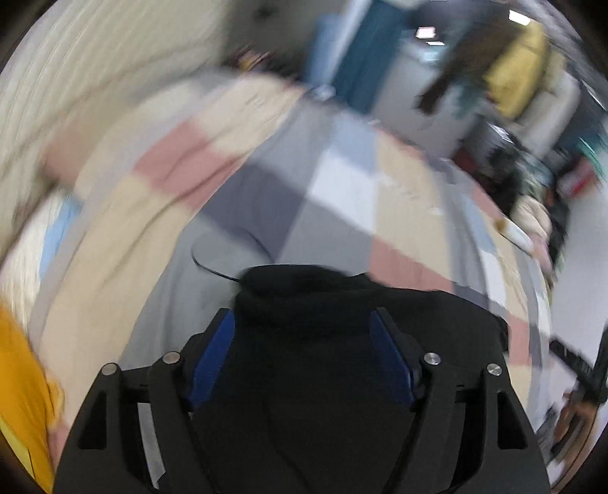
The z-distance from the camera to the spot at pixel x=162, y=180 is 0.36 m.
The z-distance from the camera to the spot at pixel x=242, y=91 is 0.52 m.
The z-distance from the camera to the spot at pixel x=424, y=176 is 0.66 m.
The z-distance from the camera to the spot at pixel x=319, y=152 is 0.55 m.
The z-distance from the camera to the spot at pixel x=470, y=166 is 1.57 m.
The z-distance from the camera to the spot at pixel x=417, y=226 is 0.54 m.
